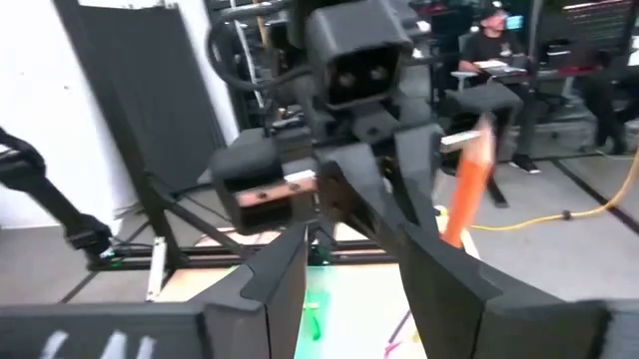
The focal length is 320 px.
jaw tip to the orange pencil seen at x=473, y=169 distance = 0.11 m
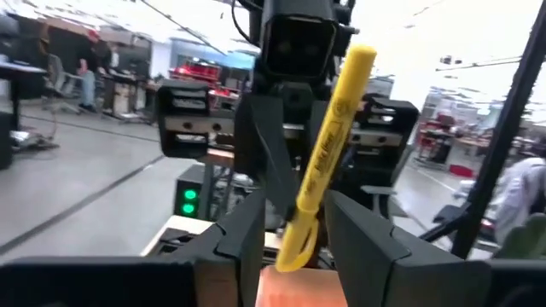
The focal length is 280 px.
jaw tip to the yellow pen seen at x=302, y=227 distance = 0.03 m
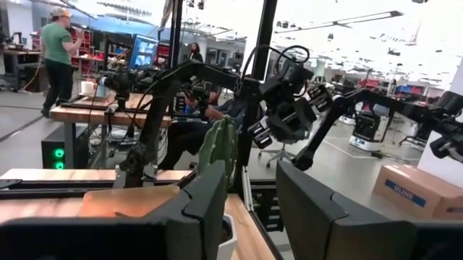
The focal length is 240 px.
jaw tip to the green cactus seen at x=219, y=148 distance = 0.30 m
